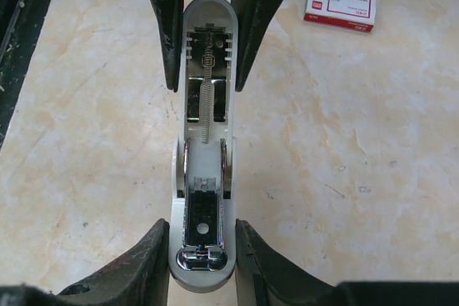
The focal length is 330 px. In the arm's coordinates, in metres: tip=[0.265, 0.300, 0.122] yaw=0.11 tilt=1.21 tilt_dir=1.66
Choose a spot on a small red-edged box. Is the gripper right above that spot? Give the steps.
Small red-edged box: pixel (330, 6)
Spot straight below the gripper: (206, 228)
Error right in the picture ≈ 0.124 m
Error up in the picture ≈ 0.244 m
Picture right, in the arm's axes = (cos(yaw), sin(yaw)) = (cos(0.11), sin(0.11)) = (0.994, 0.110)
Picture up, in the arm's axes = (-sin(yaw), cos(yaw)) = (-0.110, 0.994)
Move = error right · picture right + error up · picture up = 0.124 · (0.994, 0.110) + 0.244 · (-0.110, 0.994) = (0.096, 0.256) m
Goal = tip + move = (0.265, 0.300) + (0.096, 0.256) = (0.361, 0.556) m
Length of the move = √(0.096² + 0.256²) = 0.273 m
Lined up (within 0.02 m)? 0.273 ≥ 0.02, so no
